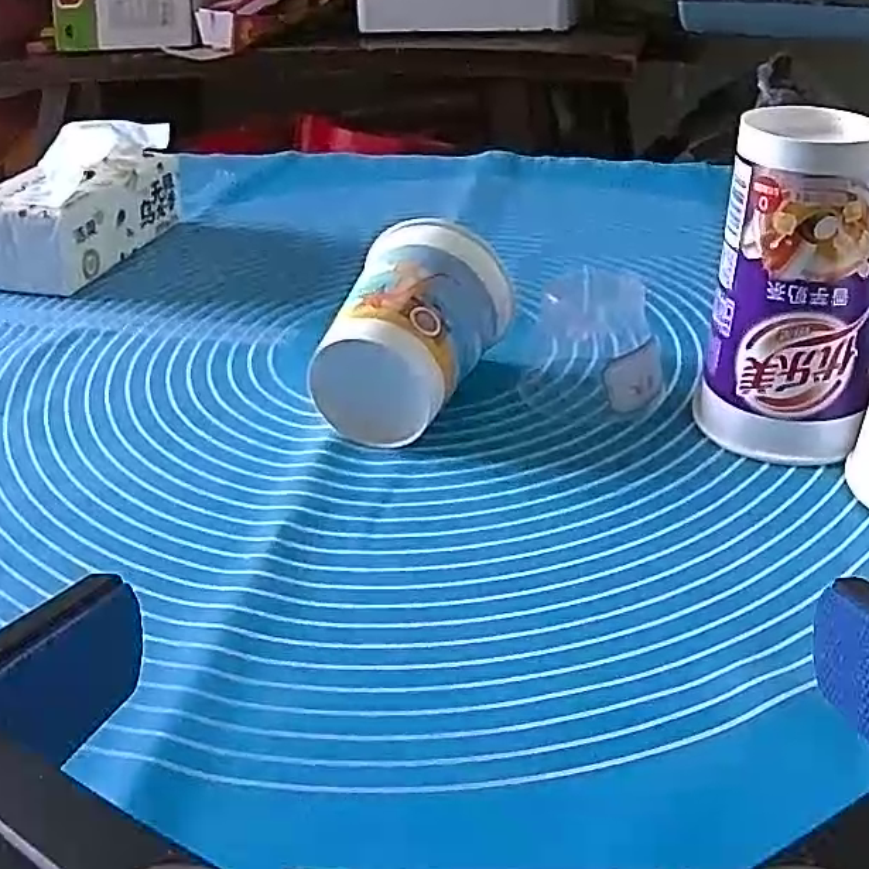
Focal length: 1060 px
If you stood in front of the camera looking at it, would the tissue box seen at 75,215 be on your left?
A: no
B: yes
A
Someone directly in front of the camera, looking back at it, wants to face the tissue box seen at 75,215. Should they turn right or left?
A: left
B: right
B
